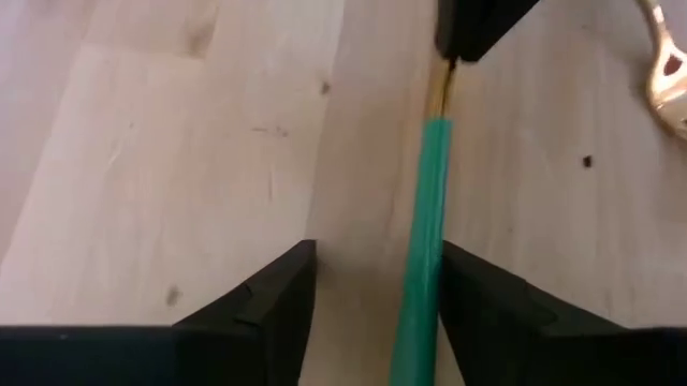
do i go right to grab the slim teal handle @ 421,247? Reply YES or NO. YES
